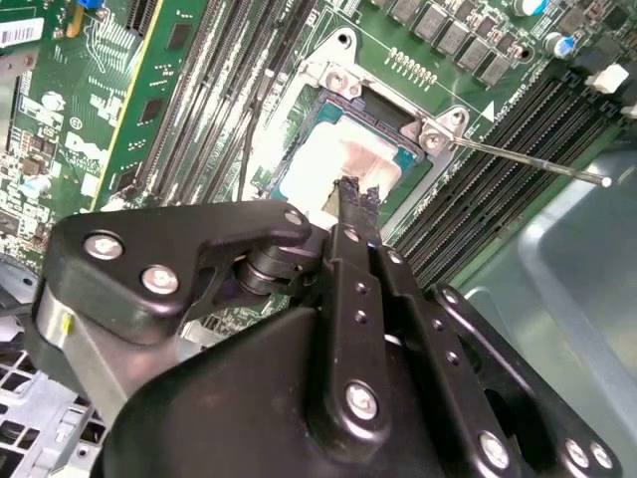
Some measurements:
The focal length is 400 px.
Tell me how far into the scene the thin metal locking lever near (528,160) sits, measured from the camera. Roughly 123mm
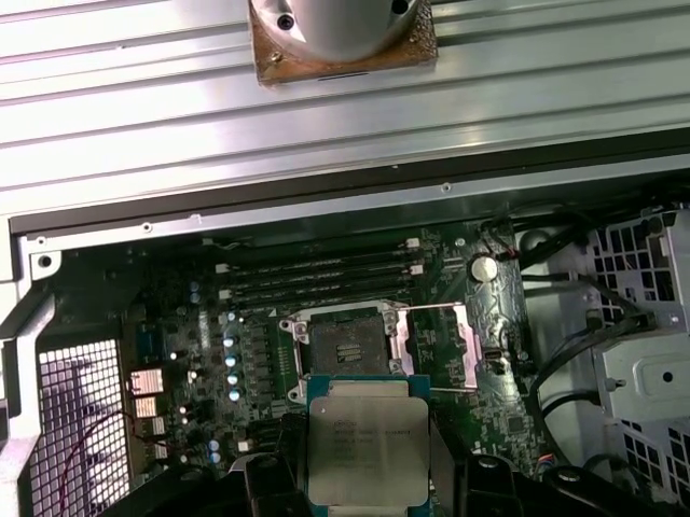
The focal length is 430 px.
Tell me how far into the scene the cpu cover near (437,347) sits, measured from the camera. Roughly 335mm
